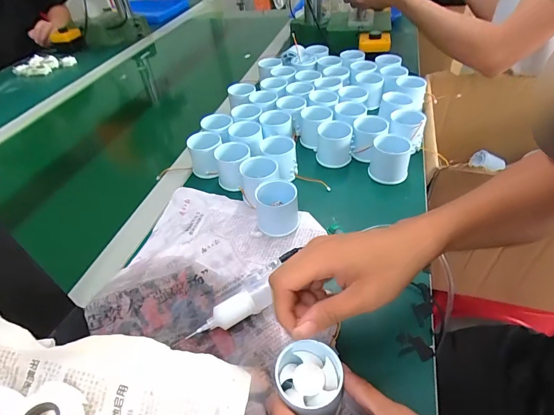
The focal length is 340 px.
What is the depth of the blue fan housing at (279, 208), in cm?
43.1
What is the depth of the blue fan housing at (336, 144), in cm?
52.6
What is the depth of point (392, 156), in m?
0.466
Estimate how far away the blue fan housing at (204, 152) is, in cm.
52.5
